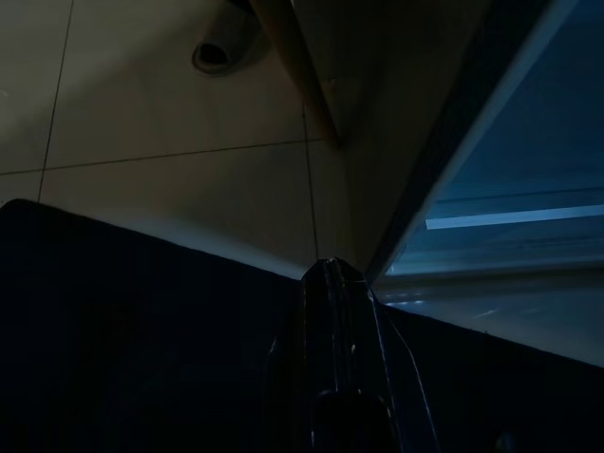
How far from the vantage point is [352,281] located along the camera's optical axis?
8.6cm

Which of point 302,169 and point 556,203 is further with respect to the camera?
point 302,169

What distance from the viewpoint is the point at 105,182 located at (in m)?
0.83

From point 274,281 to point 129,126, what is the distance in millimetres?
495

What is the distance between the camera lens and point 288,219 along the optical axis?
2.484 ft

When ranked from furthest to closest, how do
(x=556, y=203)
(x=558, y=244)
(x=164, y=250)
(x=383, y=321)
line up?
(x=164, y=250) → (x=558, y=244) → (x=556, y=203) → (x=383, y=321)

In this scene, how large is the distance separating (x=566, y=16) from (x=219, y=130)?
756 millimetres

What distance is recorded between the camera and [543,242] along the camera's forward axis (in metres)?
0.58

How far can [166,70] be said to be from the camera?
35.44 inches

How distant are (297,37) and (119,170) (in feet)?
1.72

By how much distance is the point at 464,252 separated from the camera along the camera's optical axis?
591 millimetres

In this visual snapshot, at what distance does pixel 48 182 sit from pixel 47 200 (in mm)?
43

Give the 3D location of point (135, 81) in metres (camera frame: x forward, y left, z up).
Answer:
(0.897, 0.390, 0.341)

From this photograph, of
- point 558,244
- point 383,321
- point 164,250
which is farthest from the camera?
point 164,250

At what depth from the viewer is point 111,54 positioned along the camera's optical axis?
3.042 feet

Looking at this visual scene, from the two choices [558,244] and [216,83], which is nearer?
[558,244]

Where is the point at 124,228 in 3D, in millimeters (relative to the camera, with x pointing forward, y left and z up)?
(784, 361, -4)

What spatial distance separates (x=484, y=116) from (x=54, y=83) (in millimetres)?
1026

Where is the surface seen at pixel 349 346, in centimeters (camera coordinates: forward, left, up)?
(7.2, -0.9, -2.2)

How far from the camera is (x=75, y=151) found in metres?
0.86

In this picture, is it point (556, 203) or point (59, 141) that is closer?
point (556, 203)

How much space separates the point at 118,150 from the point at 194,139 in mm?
172

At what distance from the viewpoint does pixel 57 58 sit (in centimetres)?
94.0
